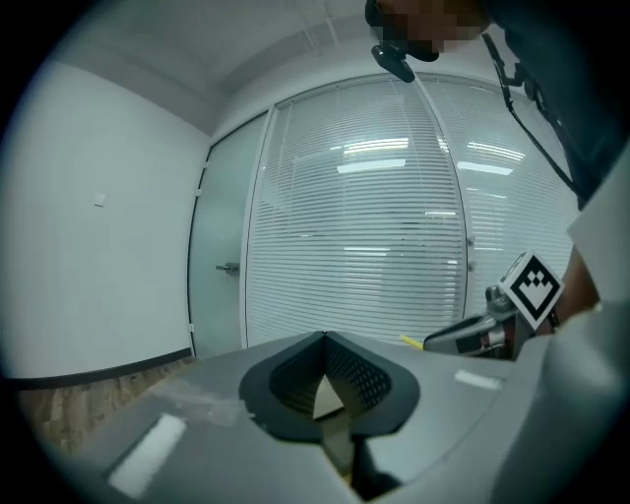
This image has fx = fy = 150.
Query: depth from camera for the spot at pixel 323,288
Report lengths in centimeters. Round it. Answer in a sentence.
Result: From where the picture was taken, the spot at pixel 323,288 is about 66 centimeters away.
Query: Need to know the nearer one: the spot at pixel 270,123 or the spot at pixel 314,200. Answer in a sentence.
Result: In the depth comparison of the spot at pixel 270,123 and the spot at pixel 314,200, the closer one is the spot at pixel 314,200.
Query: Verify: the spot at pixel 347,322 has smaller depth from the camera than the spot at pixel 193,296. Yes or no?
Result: Yes
